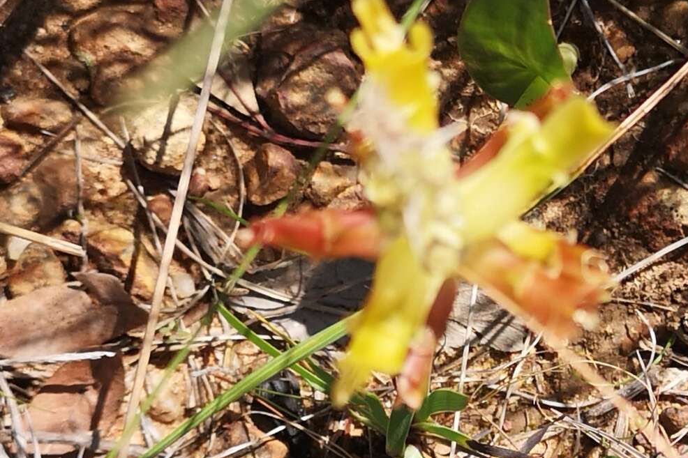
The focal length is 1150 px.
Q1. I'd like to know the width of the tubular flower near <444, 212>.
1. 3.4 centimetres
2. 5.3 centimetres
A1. 2. 5.3 centimetres

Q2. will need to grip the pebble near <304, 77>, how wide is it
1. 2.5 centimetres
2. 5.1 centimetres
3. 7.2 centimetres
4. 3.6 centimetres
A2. 1. 2.5 centimetres

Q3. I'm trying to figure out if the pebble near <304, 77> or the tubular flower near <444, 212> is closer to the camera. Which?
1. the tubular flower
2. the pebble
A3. 1. the tubular flower

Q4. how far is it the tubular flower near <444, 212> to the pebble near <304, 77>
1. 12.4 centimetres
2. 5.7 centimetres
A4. 1. 12.4 centimetres

